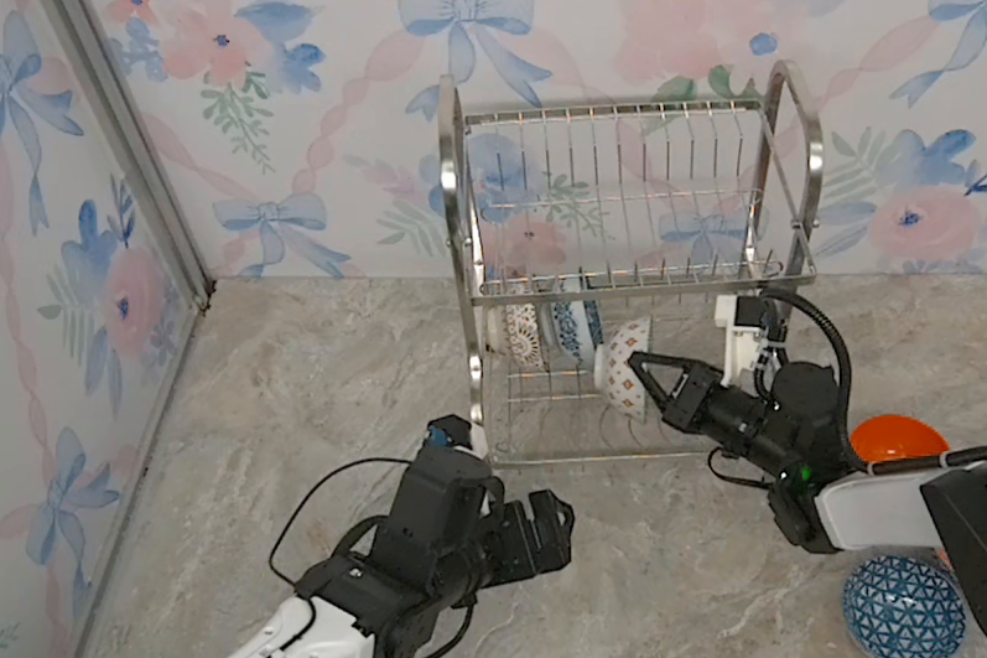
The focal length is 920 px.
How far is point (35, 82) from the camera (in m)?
0.915
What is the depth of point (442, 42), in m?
0.999
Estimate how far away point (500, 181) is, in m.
1.137
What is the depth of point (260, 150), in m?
1.105
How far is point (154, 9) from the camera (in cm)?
96.4
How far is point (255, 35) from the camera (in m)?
0.993
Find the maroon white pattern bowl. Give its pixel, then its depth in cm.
(520, 324), 100.3 cm
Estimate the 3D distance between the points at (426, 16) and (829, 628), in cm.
75.7
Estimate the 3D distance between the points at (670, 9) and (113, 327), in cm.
72.6
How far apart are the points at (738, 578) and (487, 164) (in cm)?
56.8
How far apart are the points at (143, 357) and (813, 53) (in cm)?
87.3
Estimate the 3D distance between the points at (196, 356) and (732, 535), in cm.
71.0
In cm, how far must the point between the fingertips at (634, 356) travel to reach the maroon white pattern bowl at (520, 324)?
13.9
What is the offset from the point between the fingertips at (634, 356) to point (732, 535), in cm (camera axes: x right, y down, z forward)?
10.8, 19.2, 5.0
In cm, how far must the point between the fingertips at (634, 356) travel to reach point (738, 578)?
25.6
